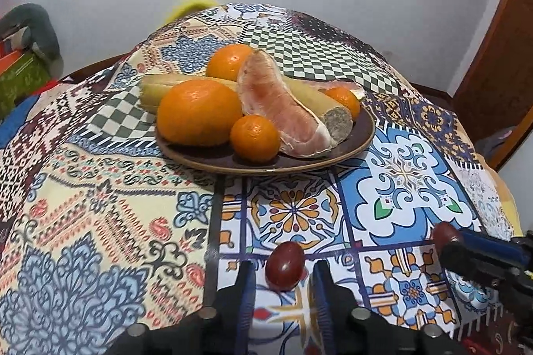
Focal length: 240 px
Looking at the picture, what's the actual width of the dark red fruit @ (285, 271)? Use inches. Approx. 0.8 in.
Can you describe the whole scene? A table is covered with a colourful patterned cloth that mixes floral, tile-like and checkered designs. A dark plate on it holds orange citrus fruits, a peeled citrus piece and a long yellowish item that looks like a banana. In the foreground, black gripper fingers are at a small, shiny, dark red oval fruit, and part of another dark gripper is visible on the right.
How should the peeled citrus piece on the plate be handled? Hold it gently, because its exposed flesh is soft and easily crushed.
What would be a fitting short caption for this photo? Gripper at a fruit-laden table
